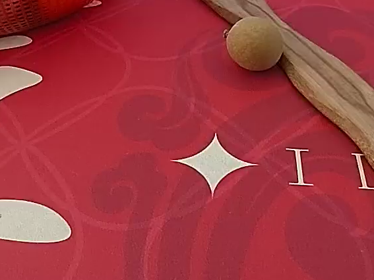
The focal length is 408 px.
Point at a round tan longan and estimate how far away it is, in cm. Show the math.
Location: (253, 43)
Endpoints: (225, 43), (283, 43)
Apparent size = 283 − 225 = 58 px
Actual size ≈ 2.5 cm
Depth = focal length × actual size / apparent size = 408 × 2.5 / 58 = 17.6 cm
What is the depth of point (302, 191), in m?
0.142
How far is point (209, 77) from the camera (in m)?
0.180
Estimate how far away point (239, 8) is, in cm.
20.4
